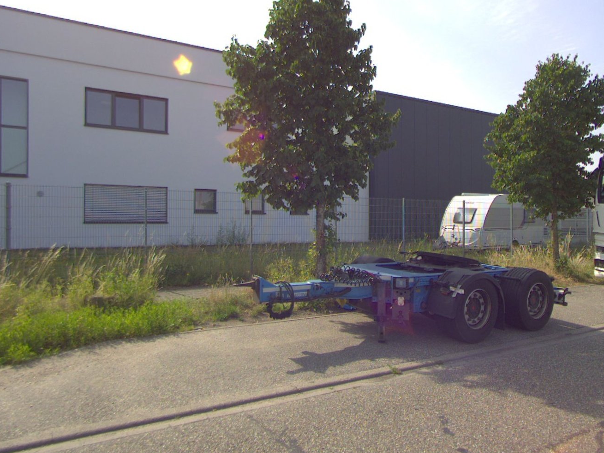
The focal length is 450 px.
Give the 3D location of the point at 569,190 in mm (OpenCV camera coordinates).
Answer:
(7158, -916, 11681)

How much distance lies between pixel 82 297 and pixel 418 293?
5107 mm

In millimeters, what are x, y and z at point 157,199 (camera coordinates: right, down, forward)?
(-6453, -1156, 20893)

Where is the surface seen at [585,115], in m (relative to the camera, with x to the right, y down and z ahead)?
(7.55, -2.86, 11.56)

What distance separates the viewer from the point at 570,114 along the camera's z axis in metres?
11.4

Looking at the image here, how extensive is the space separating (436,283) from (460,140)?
83.3ft

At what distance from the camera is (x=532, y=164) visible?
11816 millimetres

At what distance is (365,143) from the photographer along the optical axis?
8.47m

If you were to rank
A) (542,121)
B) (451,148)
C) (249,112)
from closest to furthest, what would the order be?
(249,112) < (542,121) < (451,148)

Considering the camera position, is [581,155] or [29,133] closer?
[581,155]

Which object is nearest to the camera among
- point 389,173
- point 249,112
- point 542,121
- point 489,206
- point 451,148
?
point 249,112

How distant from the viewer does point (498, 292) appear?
6588 mm

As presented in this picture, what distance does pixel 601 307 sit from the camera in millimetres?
8076

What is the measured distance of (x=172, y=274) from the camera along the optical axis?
1086cm

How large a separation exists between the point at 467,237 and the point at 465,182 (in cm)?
1225

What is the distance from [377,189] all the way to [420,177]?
11.2 feet

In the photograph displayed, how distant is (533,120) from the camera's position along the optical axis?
444 inches

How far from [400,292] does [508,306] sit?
1775 mm

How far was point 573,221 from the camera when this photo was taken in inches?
883

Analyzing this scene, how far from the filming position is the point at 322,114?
787cm

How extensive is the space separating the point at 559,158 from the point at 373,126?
246 inches

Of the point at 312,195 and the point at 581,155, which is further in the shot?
the point at 581,155

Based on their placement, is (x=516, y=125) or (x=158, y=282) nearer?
(x=158, y=282)
